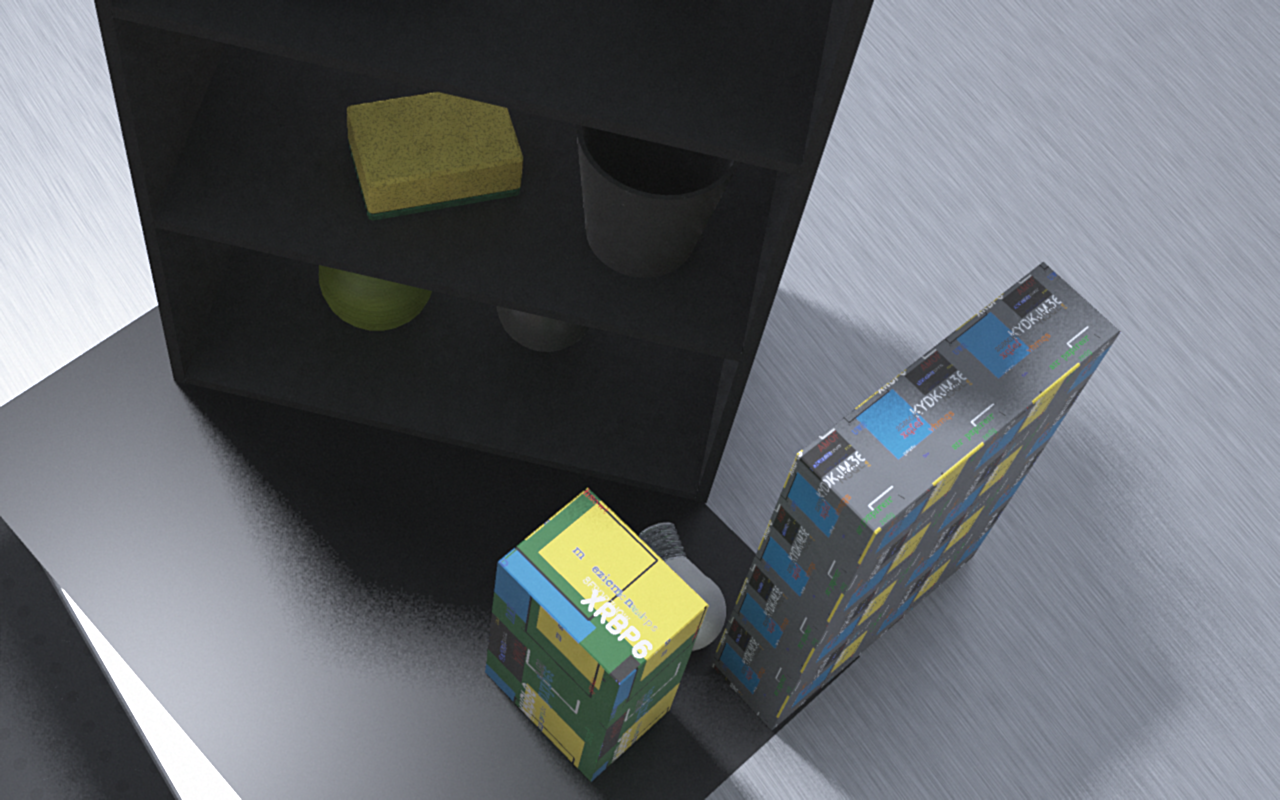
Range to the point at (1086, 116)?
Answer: 54.6 inches
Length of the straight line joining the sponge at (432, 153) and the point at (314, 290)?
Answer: 9.0 inches
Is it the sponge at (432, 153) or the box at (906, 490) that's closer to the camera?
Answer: The box
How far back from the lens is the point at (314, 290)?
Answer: 48.1 inches
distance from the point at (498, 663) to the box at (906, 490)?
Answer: 12.2 inches
